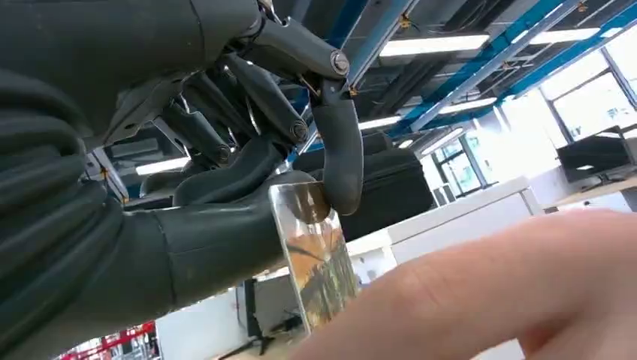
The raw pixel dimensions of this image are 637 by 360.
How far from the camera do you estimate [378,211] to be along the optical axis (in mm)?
462
